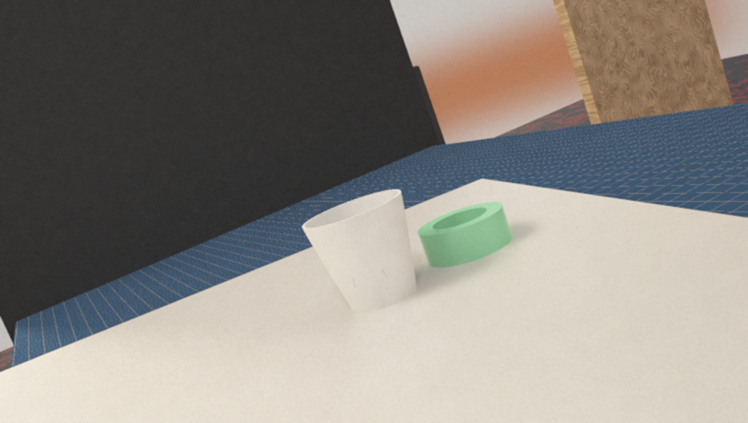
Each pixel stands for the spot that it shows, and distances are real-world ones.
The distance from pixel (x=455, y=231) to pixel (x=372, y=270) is 56 millimetres.
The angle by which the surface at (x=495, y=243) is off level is 90°.
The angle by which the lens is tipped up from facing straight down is 80°.
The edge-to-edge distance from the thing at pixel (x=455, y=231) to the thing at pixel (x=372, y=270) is 16 millimetres.
